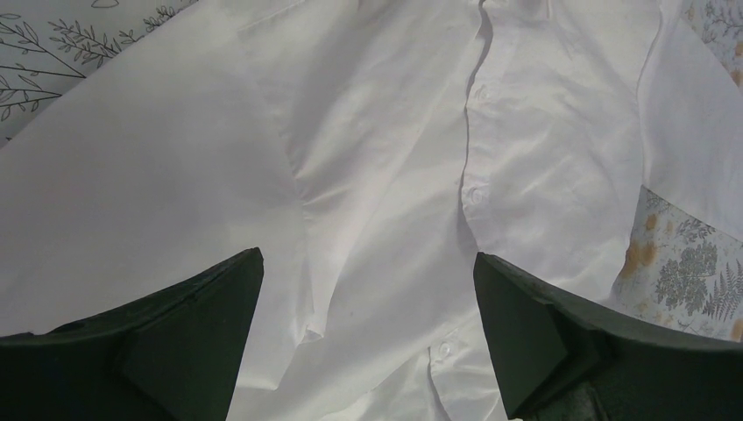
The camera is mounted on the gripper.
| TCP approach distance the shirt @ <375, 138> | 3.9 inches |
